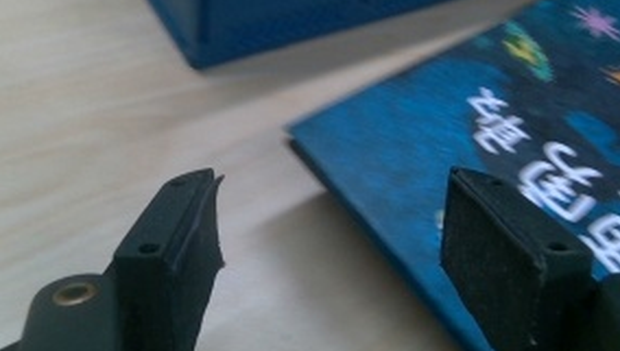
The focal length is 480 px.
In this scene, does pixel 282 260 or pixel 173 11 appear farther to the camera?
pixel 173 11

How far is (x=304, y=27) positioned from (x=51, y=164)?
0.121 metres

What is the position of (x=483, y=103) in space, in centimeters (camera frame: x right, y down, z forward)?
(5.8, -2.4, 16.3)

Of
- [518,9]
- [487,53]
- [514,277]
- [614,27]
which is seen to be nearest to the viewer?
[514,277]

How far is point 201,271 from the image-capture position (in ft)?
0.276

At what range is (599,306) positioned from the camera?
0.219 ft

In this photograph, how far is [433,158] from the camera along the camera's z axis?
146mm

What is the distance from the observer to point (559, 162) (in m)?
0.155

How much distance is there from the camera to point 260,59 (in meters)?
0.211

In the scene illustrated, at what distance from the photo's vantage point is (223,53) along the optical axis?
19.9 centimetres

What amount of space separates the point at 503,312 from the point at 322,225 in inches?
3.78

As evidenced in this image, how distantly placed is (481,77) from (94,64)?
149mm

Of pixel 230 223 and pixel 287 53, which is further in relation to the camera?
pixel 287 53

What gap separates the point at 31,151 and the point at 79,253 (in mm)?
44

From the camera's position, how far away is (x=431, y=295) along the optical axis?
111 millimetres

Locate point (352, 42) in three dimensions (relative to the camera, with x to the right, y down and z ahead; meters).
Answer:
(0.020, -0.065, 0.231)

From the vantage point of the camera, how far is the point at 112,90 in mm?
183

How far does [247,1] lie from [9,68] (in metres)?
0.096

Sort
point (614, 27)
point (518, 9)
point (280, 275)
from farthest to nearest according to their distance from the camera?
point (518, 9) > point (614, 27) > point (280, 275)

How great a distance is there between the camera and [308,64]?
0.708 feet

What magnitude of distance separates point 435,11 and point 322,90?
0.320ft

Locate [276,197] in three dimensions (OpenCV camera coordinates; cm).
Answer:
(-1.3, 0.8, 17.3)

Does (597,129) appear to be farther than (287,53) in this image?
No
